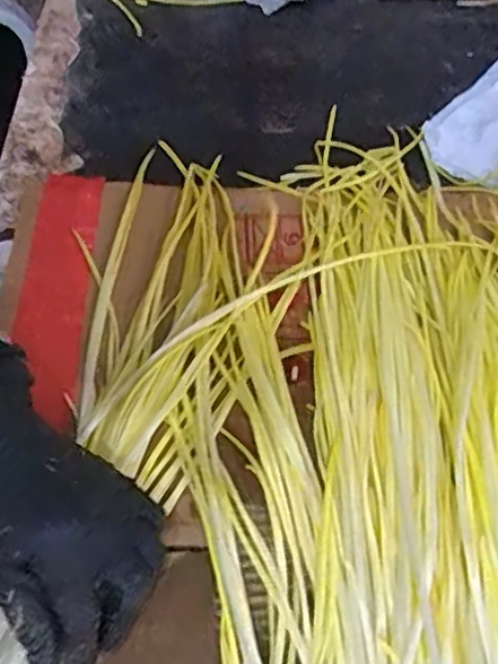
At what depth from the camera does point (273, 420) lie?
418mm

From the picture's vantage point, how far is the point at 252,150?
58.6 cm

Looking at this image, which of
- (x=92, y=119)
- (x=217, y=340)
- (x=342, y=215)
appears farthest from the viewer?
(x=92, y=119)

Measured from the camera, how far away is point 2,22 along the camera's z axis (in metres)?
0.784

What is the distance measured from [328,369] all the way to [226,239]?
13.9 cm

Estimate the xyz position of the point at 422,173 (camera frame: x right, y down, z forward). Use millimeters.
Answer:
(154, -141, 582)

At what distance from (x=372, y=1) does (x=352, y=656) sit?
0.703m

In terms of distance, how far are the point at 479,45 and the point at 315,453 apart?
533 mm

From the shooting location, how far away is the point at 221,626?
14.00 inches

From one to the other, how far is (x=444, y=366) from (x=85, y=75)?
0.449 metres

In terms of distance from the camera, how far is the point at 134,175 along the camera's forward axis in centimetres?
54.0

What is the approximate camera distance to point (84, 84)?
63.6 centimetres

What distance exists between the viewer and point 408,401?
40.8 cm

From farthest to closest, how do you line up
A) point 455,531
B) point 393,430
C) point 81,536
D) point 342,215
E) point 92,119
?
point 92,119
point 342,215
point 393,430
point 455,531
point 81,536

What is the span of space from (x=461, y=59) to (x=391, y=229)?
31.3 centimetres

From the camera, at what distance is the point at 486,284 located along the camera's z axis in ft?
1.565

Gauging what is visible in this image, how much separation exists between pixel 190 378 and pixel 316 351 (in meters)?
0.087

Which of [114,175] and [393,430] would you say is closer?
[393,430]

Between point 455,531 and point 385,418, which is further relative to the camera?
point 385,418

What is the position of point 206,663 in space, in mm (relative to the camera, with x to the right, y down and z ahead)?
(-21, 168, 349)

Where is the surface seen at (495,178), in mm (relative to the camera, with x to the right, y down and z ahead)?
(212, -131, 561)

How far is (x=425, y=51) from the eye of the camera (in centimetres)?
72.9

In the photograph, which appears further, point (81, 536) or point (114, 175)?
point (114, 175)
